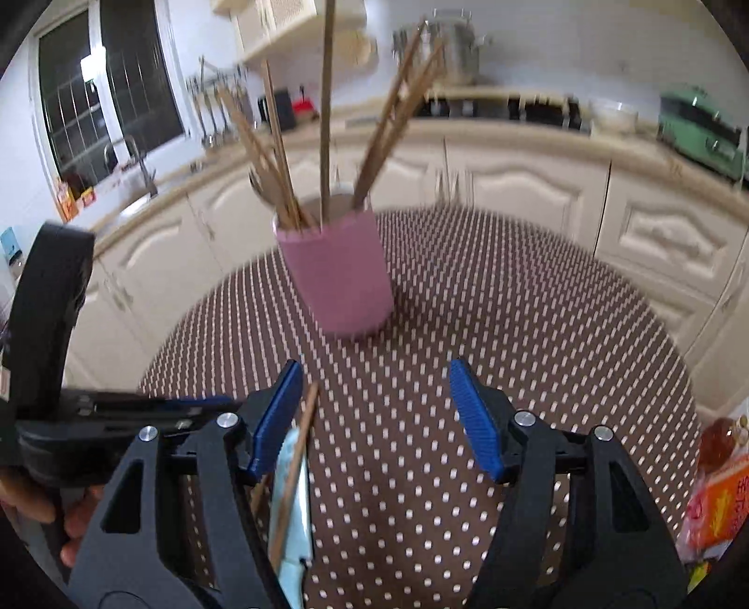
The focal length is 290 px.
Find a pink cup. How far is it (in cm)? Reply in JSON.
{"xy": [336, 265], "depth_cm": 20.7}
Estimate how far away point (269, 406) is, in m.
0.085
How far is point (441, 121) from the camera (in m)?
0.640
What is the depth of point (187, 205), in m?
0.899
